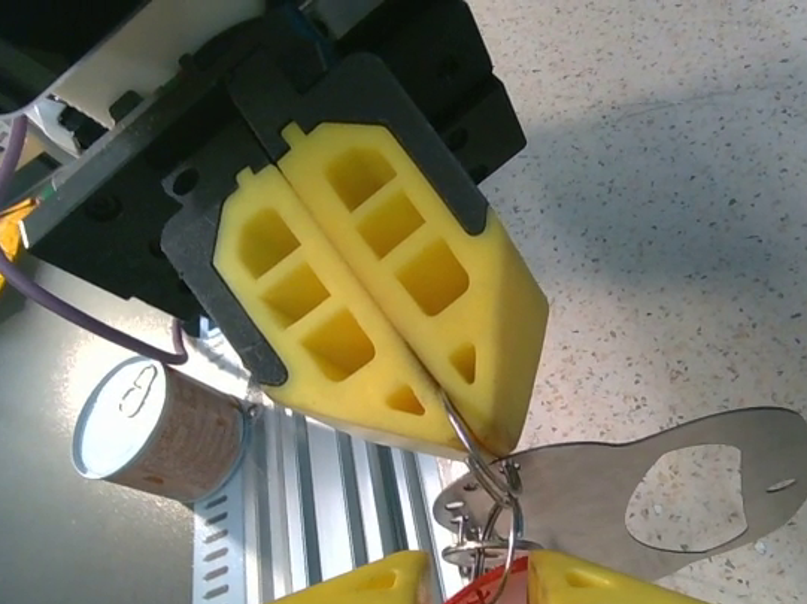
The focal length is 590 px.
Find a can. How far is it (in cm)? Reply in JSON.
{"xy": [158, 433], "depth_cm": 31.3}
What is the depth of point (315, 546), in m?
0.316
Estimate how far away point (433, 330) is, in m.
0.099
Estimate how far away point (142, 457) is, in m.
0.311
